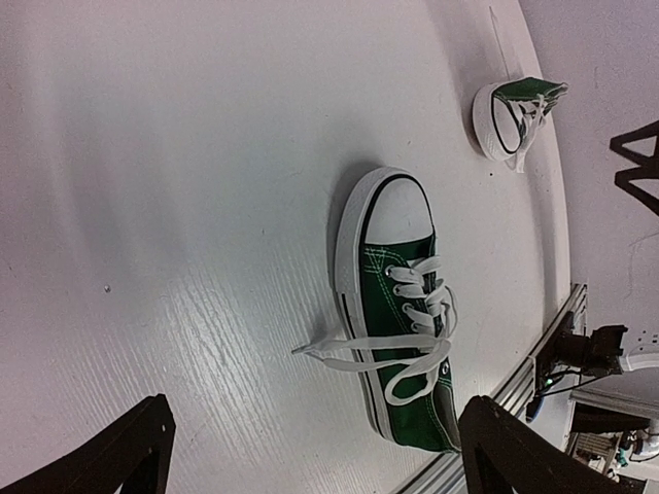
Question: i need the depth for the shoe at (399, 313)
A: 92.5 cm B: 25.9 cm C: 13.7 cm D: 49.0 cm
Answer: B

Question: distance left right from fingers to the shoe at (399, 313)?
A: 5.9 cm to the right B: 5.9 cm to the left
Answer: A

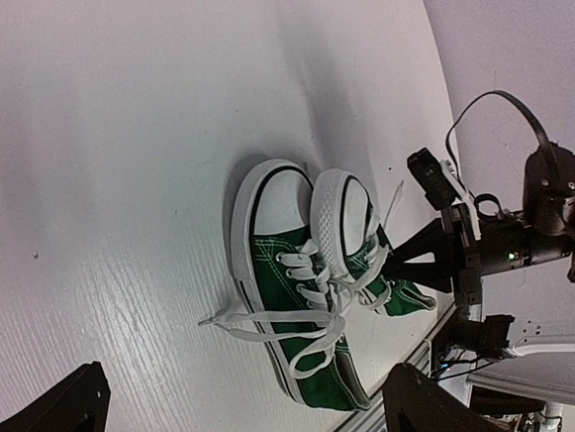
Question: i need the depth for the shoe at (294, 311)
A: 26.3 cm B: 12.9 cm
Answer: A

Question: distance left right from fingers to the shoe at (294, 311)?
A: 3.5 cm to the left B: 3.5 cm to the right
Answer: B

